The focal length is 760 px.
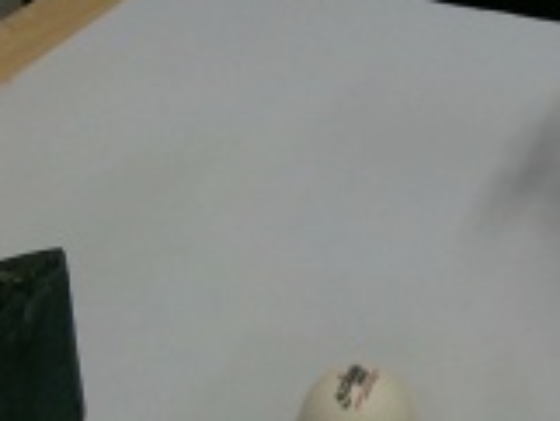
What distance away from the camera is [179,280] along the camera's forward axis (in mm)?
353

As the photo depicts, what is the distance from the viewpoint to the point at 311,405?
0.836 ft

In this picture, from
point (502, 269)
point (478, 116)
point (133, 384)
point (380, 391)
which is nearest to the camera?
point (380, 391)

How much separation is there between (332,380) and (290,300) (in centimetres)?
8.4

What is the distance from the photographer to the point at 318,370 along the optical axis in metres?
0.306

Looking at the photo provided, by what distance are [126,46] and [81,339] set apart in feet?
0.843

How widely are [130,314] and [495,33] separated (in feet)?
1.058

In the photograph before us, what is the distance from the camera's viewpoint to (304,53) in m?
0.506

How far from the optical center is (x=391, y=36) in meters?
0.519

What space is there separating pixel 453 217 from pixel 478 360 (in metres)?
0.091

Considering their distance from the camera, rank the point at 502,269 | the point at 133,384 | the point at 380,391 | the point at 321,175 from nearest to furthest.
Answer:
the point at 380,391 → the point at 133,384 → the point at 502,269 → the point at 321,175

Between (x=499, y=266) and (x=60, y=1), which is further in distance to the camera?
(x=60, y=1)

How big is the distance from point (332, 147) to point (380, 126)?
1.36 inches

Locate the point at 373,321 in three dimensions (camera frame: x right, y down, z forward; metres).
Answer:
(0.041, 0.048, 0.323)

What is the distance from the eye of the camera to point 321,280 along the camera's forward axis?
0.345 m

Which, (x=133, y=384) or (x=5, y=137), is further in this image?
(x=5, y=137)

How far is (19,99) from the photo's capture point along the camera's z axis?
0.485m

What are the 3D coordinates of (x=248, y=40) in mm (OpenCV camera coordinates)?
(-19, -115, 527)

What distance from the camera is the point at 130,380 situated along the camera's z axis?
31.0 centimetres

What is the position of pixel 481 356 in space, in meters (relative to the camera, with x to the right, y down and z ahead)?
(0.084, 0.061, 0.303)

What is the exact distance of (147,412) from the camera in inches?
11.72

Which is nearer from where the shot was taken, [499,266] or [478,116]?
[499,266]

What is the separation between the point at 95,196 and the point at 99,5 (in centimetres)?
27.1
